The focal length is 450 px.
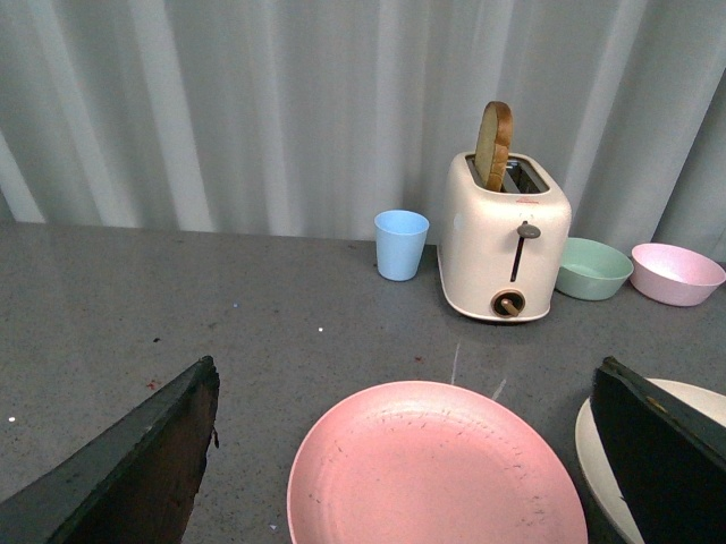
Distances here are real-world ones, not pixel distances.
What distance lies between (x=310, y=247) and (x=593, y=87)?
0.483m

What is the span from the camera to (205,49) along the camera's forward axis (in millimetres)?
644

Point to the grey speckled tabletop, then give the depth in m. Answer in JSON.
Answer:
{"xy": [171, 305], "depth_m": 0.596}

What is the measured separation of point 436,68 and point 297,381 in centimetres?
48.5

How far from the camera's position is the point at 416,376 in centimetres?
50.2

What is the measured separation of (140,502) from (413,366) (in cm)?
46.0

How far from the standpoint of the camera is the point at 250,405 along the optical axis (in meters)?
0.458

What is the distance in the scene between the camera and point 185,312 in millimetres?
585

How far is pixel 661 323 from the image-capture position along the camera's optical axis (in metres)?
0.606

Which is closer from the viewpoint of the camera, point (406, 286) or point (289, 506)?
point (289, 506)

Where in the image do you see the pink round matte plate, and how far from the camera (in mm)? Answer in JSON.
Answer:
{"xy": [437, 470], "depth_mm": 400}

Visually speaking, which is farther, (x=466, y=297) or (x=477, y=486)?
(x=466, y=297)

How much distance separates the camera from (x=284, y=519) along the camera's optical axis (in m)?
0.359

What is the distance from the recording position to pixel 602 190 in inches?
29.42

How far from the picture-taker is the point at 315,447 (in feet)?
1.293

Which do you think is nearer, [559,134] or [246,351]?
[246,351]

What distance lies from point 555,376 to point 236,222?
56.4cm

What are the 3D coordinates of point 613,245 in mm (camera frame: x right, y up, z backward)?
(429, 57, -770)

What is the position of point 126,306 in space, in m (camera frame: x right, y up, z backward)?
(-0.309, -0.037, -0.591)
